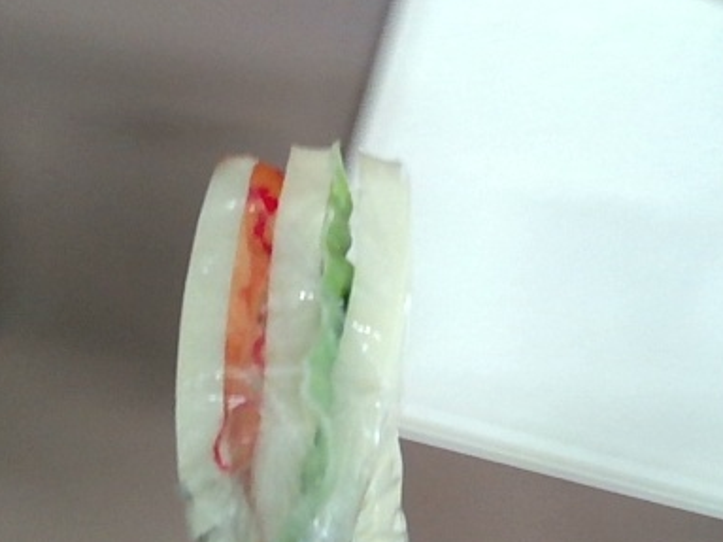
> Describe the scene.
A sandwich in clear wrapping stands upright in the view, with orange-red and green fillings between pale slices of bread. A bright white, flat-looking object with straight edges is behind it on the right. The rest of the background is a blurry brownish grey.
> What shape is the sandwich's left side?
Long and gently curved
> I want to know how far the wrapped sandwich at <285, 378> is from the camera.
121 millimetres
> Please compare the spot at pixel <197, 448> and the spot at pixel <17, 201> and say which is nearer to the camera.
the spot at pixel <197, 448>
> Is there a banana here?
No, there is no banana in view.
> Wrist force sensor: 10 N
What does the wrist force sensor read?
10 N
